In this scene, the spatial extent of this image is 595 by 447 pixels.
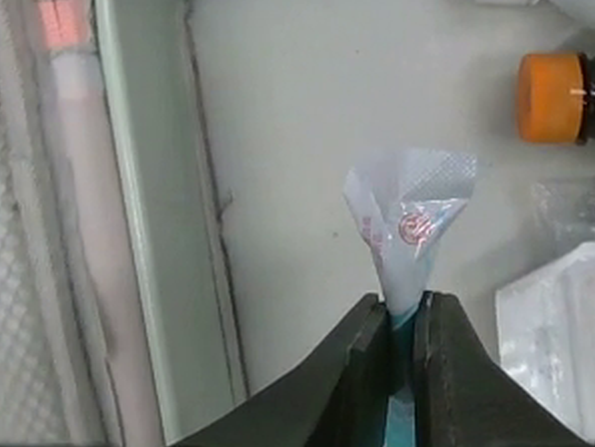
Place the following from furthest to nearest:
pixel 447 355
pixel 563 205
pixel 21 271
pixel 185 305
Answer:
pixel 563 205 → pixel 185 305 → pixel 21 271 → pixel 447 355

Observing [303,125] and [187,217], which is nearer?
[187,217]

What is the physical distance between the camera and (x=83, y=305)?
0.202 meters

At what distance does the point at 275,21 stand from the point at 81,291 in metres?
0.113

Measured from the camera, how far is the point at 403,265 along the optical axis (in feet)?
0.436

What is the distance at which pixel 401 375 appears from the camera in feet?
0.445

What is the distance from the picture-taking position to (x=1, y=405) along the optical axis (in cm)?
20.4

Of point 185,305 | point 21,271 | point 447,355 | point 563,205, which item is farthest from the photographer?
point 563,205

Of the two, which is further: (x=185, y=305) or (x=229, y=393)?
(x=229, y=393)

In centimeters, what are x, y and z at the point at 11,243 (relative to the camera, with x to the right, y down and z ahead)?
(-6.5, 0.5, 19.7)

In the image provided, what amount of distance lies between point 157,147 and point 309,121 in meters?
0.064

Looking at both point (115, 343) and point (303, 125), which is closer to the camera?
point (115, 343)

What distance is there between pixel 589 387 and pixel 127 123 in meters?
0.158

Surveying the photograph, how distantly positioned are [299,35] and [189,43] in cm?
3.5

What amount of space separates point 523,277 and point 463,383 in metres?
0.157

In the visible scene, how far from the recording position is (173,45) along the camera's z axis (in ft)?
0.810

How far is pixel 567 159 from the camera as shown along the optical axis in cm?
26.0

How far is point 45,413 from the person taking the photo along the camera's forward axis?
0.673 ft

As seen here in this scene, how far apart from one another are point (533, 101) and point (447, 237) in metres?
0.060

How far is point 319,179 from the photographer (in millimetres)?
270

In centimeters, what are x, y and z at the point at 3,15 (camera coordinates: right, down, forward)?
(-6.4, -4.6, 18.7)

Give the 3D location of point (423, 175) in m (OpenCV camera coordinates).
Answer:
(0.022, -0.008, 0.134)

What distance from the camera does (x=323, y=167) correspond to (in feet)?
0.883
